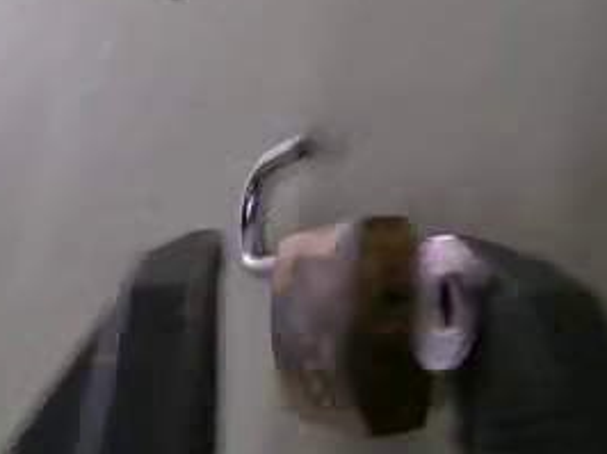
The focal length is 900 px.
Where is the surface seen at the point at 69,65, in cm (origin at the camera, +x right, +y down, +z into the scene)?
(-5.3, -3.7, 19.9)

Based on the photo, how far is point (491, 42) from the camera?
119mm

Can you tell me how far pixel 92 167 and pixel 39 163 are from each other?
0.91 inches

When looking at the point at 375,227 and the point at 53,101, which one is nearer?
the point at 375,227

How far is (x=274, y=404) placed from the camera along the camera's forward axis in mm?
111

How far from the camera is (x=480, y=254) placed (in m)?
0.091

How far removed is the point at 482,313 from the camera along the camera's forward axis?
0.085 m

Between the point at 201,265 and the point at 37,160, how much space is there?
11.1 centimetres

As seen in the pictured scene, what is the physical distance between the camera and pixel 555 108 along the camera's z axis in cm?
10.9

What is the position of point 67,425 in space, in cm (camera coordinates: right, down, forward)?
(-1.8, 1.5, 6.9)

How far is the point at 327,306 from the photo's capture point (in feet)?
0.324

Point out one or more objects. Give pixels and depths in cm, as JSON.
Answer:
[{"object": "key", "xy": [443, 304], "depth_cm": 9.1}]

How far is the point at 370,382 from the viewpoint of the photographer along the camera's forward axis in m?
0.095

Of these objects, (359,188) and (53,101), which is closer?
(359,188)

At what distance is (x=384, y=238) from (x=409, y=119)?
1.07 inches

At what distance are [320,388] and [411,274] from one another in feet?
0.055

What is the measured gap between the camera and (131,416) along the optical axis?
0.069 metres

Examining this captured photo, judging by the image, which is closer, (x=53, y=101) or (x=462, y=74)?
(x=462, y=74)
